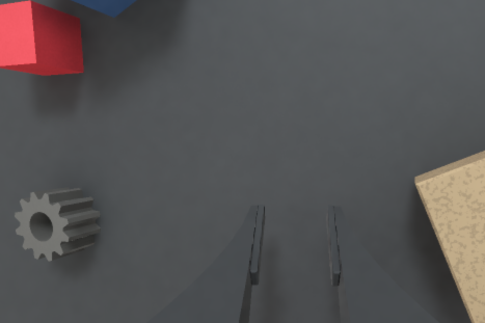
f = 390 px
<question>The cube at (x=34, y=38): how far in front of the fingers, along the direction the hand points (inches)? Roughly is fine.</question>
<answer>2 in.</answer>
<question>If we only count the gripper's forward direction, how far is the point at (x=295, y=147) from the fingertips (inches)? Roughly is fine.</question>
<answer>1 in.</answer>
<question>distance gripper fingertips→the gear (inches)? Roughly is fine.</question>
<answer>4 in.</answer>
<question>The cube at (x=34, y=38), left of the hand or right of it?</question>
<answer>Left.</answer>
